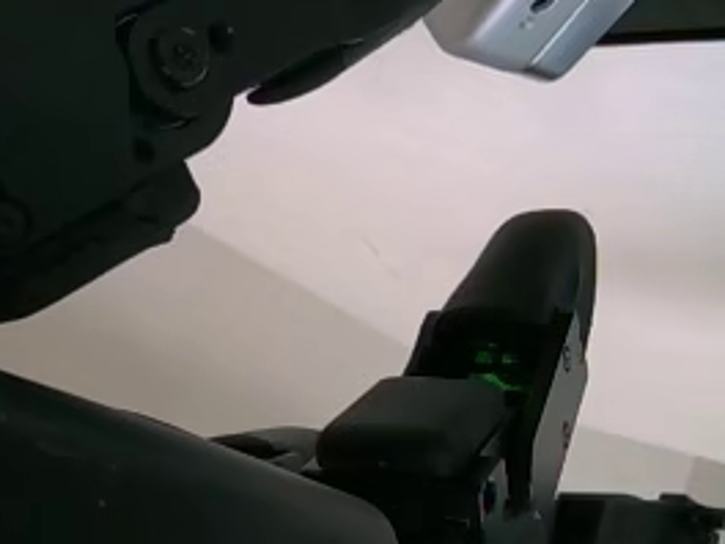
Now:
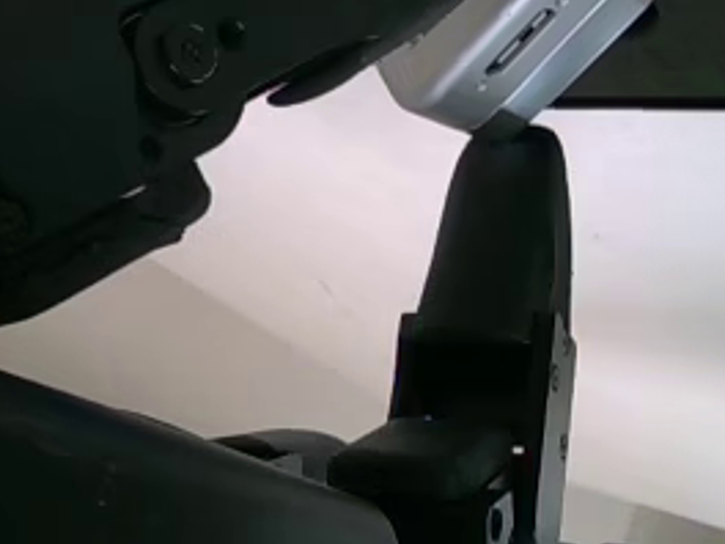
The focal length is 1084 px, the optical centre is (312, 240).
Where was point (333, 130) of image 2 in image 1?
[369, 85]
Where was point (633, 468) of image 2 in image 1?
[693, 418]
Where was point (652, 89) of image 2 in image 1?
[705, 18]
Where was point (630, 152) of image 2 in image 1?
[681, 89]
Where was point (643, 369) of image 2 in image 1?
[702, 316]
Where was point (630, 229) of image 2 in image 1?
[684, 172]
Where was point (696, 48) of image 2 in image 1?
out of view
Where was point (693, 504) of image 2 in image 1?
out of view
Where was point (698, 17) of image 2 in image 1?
out of view
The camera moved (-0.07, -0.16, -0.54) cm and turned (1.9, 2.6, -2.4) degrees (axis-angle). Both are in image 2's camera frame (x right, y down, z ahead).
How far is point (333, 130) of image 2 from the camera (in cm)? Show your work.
Same point in image 1: (369, 85)
Lens distortion: small
Corrected for the turn = (369, 85) rotated by (-1.9, -2.6, 2.4) degrees = (325, 123)
Disparity in x = 325 - 333 = -8 px, too small to triangulate
Estimated depth ≈ 39.2 cm
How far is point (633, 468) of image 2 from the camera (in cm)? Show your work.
Same point in image 1: (693, 418)
Lens distortion: small
Corrected for the turn = (693, 418) rotated by (-1.9, -2.6, 2.4) degrees = (632, 467)
Disparity in x = 632 - 633 = -1 px, too small to triangulate
Estimated depth ≈ 73.5 cm
